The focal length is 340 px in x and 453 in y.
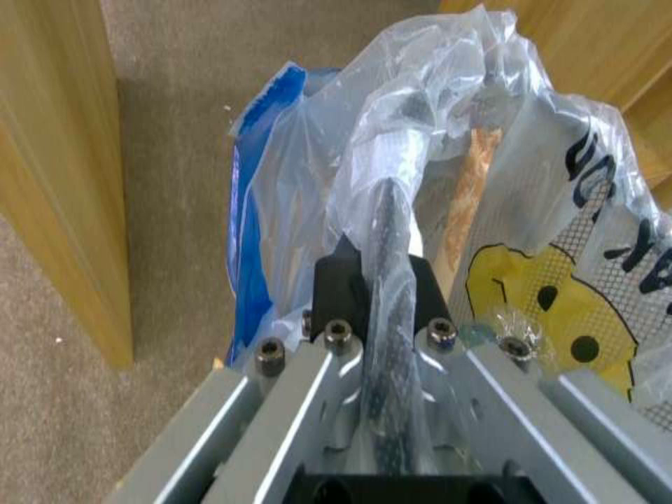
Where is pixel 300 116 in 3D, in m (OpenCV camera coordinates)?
(-0.014, -0.045, 0.151)

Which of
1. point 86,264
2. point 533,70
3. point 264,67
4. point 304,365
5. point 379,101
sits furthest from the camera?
point 264,67

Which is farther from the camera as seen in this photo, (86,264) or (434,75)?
(86,264)

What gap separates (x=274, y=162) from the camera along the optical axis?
159 millimetres

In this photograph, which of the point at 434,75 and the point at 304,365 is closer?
the point at 304,365

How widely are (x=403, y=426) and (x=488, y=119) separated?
0.391 ft

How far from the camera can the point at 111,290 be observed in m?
0.359

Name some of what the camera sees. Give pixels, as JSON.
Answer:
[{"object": "bin", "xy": [252, 230]}]

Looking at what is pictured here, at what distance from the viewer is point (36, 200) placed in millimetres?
208

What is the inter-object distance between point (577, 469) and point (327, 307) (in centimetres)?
6.6

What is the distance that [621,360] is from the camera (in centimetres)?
20.2

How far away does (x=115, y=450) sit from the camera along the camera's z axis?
0.404m

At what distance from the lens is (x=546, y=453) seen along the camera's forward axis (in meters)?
0.062

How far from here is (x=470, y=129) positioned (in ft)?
0.517

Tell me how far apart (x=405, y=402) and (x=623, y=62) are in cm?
55.6

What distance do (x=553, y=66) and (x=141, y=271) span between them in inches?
26.23

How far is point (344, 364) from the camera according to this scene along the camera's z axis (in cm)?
9.0

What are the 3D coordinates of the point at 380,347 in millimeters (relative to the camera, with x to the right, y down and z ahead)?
(13, 20, 94)
